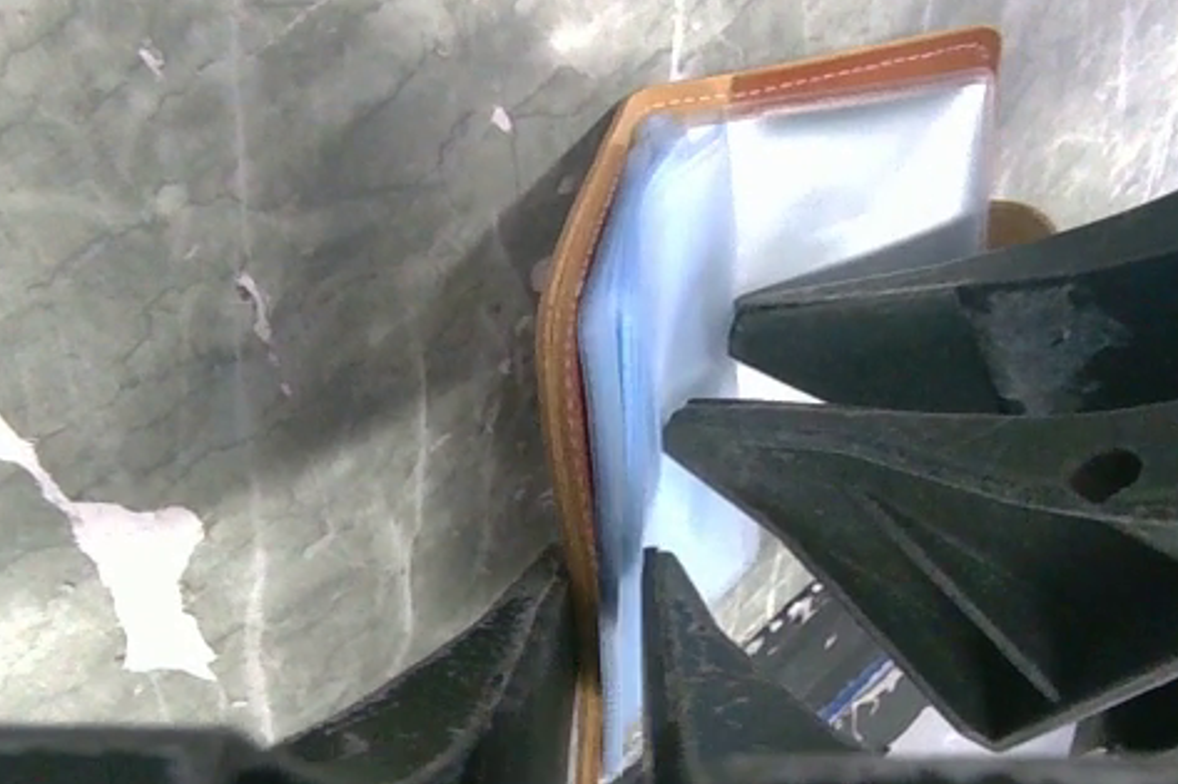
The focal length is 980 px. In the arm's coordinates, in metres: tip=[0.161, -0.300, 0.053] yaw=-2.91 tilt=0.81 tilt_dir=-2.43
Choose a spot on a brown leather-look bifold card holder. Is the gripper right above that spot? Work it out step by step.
Brown leather-look bifold card holder: pixel (892, 68)
Spot straight below the gripper: (622, 548)
Offset right in the image ~ 0.108 m
Offset up in the image ~ 0.056 m
Image right, in the arm's axes = (cos(yaw), sin(yaw)) = (cos(-2.91), sin(-2.91)) = (-0.973, -0.230)
Image up, in the arm's axes = (-sin(yaw), cos(yaw)) = (0.230, -0.973)
Move = offset right * image right + offset up * image up = 0.108 * (-0.973, -0.230) + 0.056 * (0.230, -0.973) = (-0.092, -0.079) m
Target = tip + move = (0.161, -0.300) + (-0.092, -0.079) = (0.069, -0.379) m
Length of the move = sqrt((-0.092)**2 + (-0.079)**2) = 0.121 m
Lined up (within 0.02 m)? 0.121 >= 0.02, so no
